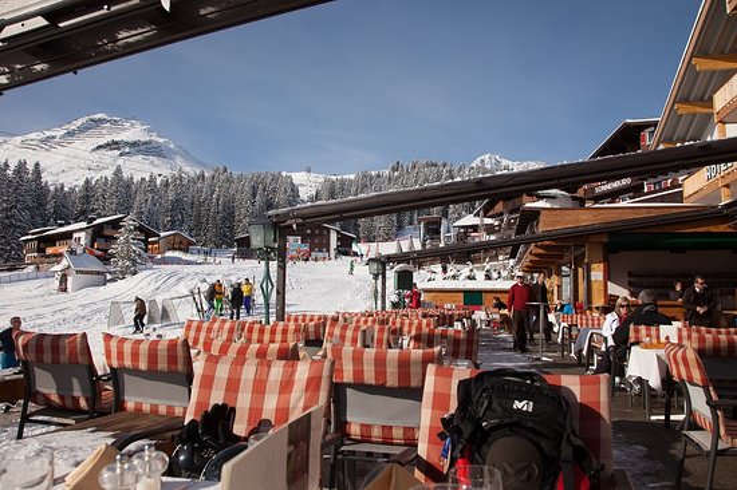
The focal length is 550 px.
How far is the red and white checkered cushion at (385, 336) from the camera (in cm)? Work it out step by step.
Edges: (372, 337), (399, 337)
Actual size ≈ 28.7 cm
Apparent size = 399 − 372 = 27 px
Depth = focal length × actual size ÷ apparent size = 550 × 28.7 ÷ 27 = 584.6 cm
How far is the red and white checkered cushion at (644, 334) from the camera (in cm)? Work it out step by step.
Edges: (629, 334), (659, 334)
Actual size ≈ 36.7 cm
Apparent size = 659 − 629 = 30 px
Depth = focal length × actual size ÷ apparent size = 550 × 36.7 ÷ 30 = 672.8 cm
